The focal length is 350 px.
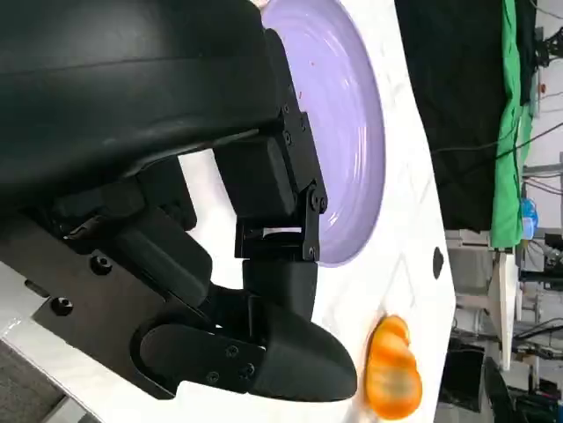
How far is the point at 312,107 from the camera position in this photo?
0.895 ft

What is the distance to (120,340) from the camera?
6.9 centimetres

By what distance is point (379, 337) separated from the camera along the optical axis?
39.1 cm

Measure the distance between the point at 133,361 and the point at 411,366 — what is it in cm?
37.3

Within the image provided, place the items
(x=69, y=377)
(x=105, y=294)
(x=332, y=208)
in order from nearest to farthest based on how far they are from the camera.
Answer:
1. (x=105, y=294)
2. (x=69, y=377)
3. (x=332, y=208)

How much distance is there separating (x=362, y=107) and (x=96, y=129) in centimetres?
31.0

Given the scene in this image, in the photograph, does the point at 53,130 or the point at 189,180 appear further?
the point at 189,180

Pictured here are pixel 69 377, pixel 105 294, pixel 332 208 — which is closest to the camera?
pixel 105 294

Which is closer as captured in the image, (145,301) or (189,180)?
(145,301)

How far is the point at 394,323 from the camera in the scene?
0.414 meters

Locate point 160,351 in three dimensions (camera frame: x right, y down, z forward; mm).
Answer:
(-26, 29, 72)

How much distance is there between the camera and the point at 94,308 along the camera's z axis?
65mm

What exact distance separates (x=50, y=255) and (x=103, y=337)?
1.9 cm

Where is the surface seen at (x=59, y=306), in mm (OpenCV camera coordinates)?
(-42, 17, 63)

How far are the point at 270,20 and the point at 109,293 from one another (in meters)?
0.215

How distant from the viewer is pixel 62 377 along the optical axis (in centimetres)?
13.8

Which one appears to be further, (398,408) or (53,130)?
(398,408)

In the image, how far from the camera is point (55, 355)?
0.448ft

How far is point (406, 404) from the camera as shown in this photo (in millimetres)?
355

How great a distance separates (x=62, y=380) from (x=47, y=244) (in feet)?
0.364

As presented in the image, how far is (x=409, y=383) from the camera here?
362 mm

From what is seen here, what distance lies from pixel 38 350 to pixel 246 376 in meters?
0.102

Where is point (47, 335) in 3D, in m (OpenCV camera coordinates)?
(-0.094, 0.048, 0.134)
